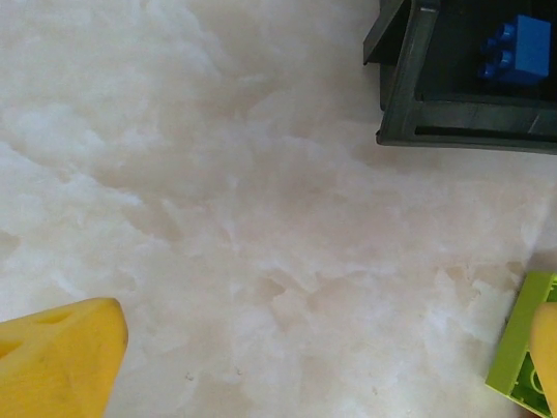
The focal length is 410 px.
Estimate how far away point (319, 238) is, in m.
0.21
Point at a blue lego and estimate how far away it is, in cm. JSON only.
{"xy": [519, 51], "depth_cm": 20.8}
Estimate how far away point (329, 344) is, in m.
0.20
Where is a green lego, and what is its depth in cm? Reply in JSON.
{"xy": [511, 377], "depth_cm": 19.0}
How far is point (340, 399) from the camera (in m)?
0.19
